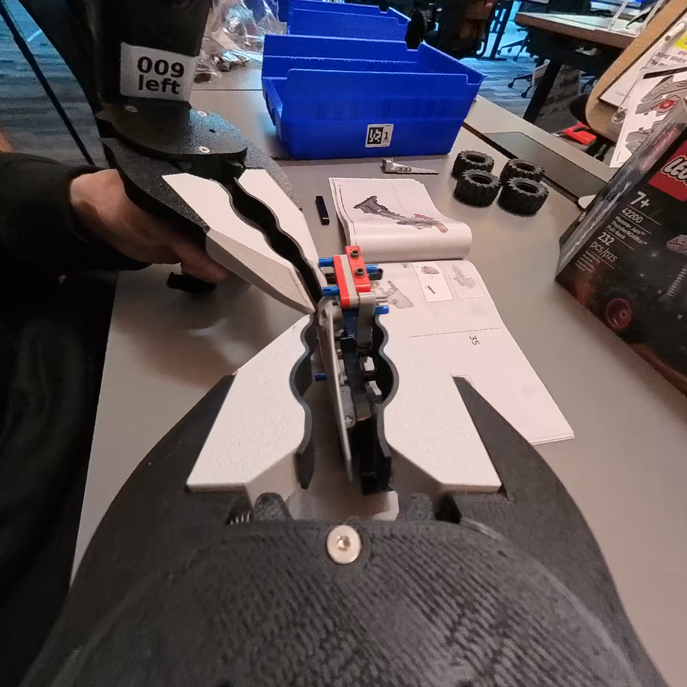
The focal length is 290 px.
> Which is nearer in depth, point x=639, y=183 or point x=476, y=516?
point x=476, y=516
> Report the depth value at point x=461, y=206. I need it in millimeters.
387
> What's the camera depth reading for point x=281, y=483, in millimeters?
69
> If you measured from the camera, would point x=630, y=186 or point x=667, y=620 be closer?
point x=667, y=620
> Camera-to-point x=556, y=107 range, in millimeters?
2115
